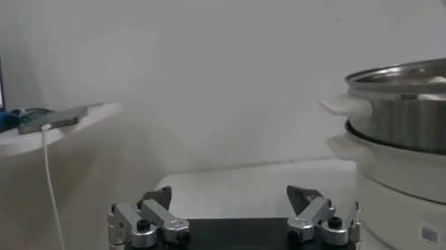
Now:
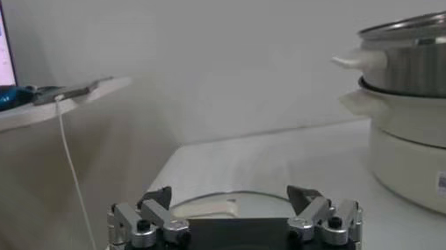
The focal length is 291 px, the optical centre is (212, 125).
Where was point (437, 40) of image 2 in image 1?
[419, 97]
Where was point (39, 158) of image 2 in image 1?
[20, 179]
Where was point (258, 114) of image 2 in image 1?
[247, 146]
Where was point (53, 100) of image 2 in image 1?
[40, 129]
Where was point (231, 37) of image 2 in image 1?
[223, 69]
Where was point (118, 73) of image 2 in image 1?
[108, 98]
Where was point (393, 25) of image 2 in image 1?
[379, 71]
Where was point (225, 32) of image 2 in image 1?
[217, 65]
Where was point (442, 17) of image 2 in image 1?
[423, 68]
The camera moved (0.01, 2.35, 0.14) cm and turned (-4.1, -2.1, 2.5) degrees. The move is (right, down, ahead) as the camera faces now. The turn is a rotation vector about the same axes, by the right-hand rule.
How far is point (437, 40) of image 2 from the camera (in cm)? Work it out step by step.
In image 1: (419, 97)
Lens distortion: small
Without the rotation = (419, 97) rotated by (4.1, 2.1, -2.5) degrees = (436, 65)
Parallax in y = 65 - 40 = 25 px
Pixels from centre = 65 - 125 = -60 px
Depth = (focal length * move down - pixels from centre * move ahead) / parallax = (291 * 2.35 - (-60) * 0.14) / 25 = (683.85 - (-8.4)) / 25 = 692.25 / 25 = 27.7 cm
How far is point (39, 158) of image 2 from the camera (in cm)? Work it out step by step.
In image 1: (20, 179)
Lens distortion: small
Without the rotation = (20, 179) rotated by (4.1, 2.1, -2.5) degrees = (39, 165)
Parallax in y = 165 - 158 = 7 px, too small to triangulate
Depth ≈ 88.5 cm
